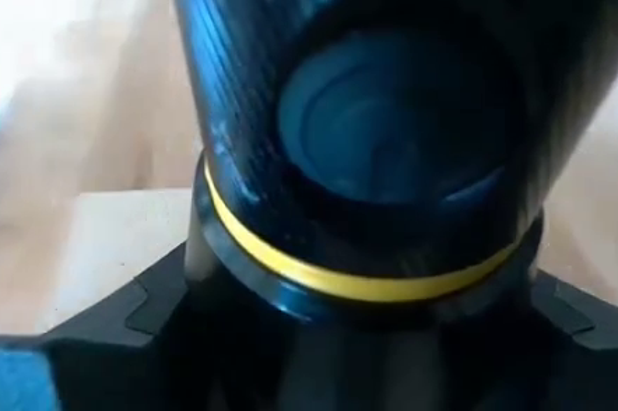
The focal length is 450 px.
distance camera to the tube located at (372, 118) - 1.9 inches.
